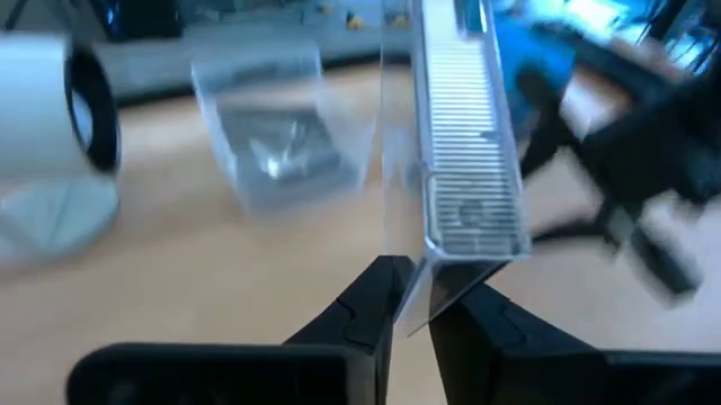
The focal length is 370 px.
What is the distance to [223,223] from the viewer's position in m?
0.339

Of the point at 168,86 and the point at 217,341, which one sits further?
the point at 168,86

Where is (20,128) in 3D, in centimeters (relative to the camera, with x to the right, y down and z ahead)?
(-22.7, -5.1, 23.9)

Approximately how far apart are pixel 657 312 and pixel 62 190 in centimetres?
53.2

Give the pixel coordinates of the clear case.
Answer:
[462,147]

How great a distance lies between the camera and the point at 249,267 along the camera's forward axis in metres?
0.311

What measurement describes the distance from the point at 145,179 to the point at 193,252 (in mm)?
114

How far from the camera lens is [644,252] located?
0.238 metres

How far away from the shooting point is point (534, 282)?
30.9 cm

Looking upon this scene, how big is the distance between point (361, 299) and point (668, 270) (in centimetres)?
24.6

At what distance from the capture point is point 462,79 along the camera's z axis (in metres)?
0.062

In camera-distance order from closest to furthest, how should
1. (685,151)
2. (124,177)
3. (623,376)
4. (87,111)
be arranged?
(623,376) < (685,151) < (87,111) < (124,177)

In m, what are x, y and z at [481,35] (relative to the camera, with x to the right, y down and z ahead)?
(0.021, -0.031, 0.065)

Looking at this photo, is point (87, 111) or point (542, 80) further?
point (87, 111)

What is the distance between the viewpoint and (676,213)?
368 mm

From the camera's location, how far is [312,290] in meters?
0.299

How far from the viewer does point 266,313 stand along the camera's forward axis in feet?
0.931

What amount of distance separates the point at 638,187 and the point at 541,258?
12.1 cm
